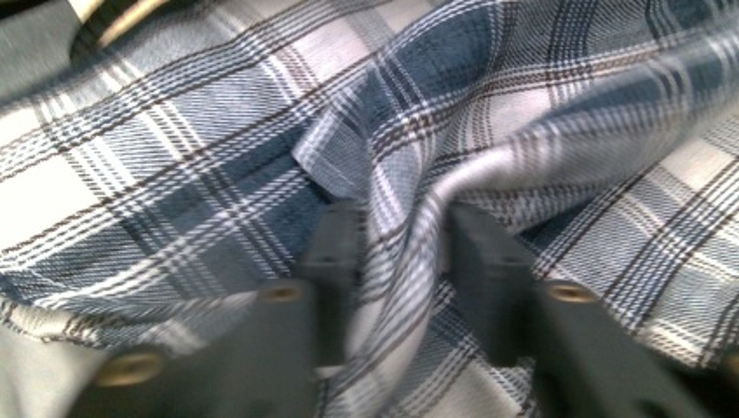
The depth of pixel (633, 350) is 2.5 inches.
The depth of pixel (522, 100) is 6.4 inches.
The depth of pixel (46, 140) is 4.9 inches.
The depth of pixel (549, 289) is 3.1 inches.
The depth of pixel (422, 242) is 4.1 inches.
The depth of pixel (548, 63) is 6.6 inches.
